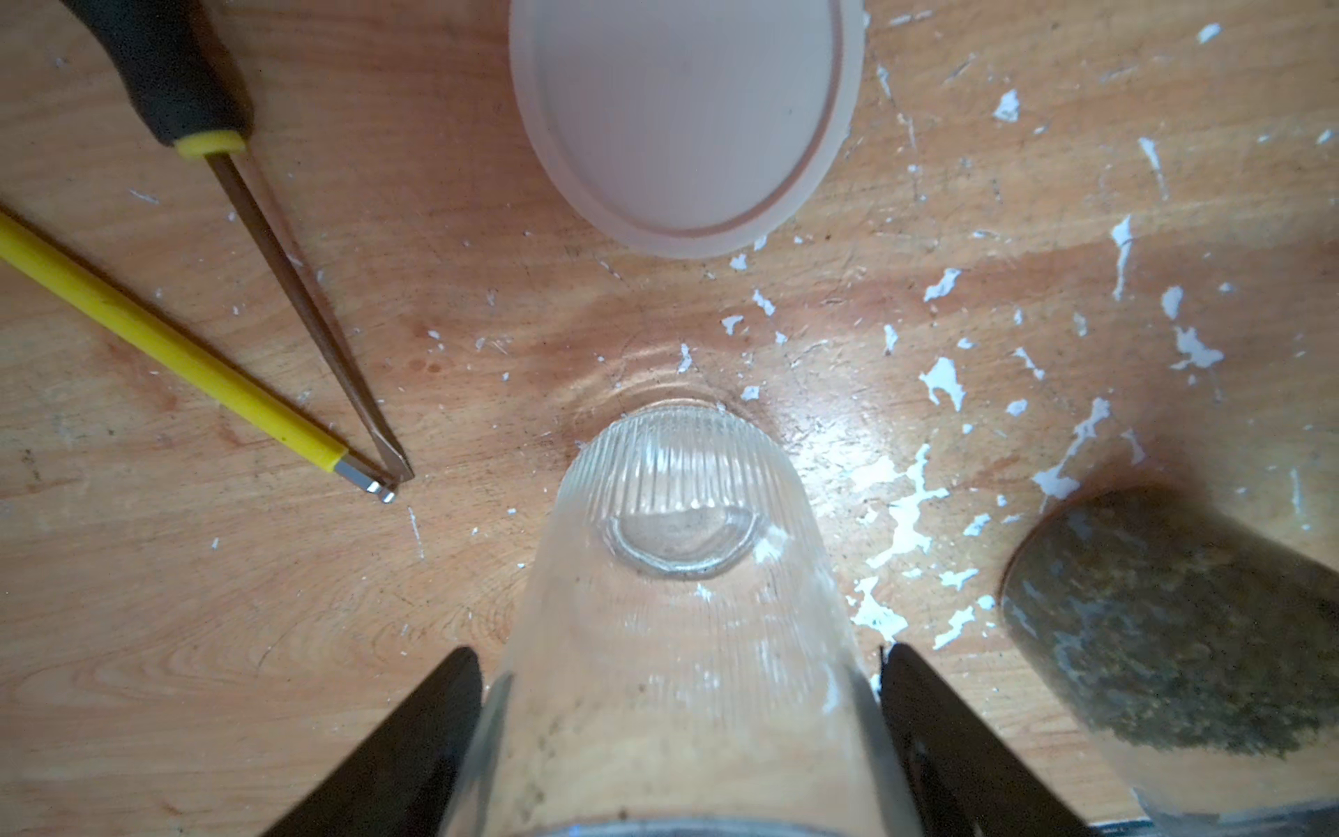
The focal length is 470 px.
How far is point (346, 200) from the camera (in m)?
0.131
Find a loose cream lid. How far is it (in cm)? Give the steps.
Position in the image: (681, 115)
Opposite edges: (525, 129), (848, 129)
Apparent span = 848 − 525 = 323 px
Physical span ≈ 7.7 cm
Depth = focal length × physical span / apparent span = 470 × 7.7 / 323 = 11.2 cm
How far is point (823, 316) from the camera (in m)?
0.145
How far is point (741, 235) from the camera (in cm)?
11.9
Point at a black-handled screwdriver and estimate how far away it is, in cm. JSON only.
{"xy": [181, 80], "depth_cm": 10.9}
